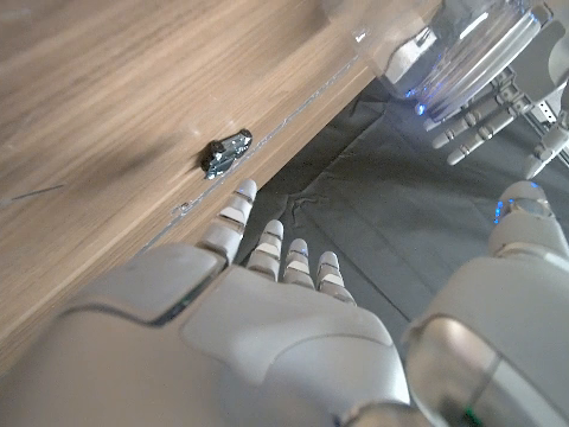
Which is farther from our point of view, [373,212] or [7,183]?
[373,212]

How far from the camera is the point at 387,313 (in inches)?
29.44

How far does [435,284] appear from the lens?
0.788 m

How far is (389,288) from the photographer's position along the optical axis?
76.7cm

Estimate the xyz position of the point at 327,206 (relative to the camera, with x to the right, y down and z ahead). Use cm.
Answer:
(13.8, -1.8, 80.3)

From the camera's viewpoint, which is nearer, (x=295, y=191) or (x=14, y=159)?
(x=14, y=159)

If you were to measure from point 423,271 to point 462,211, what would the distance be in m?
0.264

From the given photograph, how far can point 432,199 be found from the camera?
86.4 centimetres

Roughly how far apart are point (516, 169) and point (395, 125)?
0.515m

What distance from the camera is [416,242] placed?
81.5 cm

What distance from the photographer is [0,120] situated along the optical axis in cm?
9.9

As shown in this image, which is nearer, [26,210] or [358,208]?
[26,210]

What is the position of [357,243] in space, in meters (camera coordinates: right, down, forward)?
(0.227, 0.086, 0.786)

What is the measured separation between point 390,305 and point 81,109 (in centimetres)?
80.8

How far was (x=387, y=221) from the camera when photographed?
819 mm

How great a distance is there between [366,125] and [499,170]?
54.6 centimetres

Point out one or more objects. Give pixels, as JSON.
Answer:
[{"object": "toy car", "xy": [227, 153]}, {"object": "jar", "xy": [456, 53]}]

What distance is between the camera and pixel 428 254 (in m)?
0.810
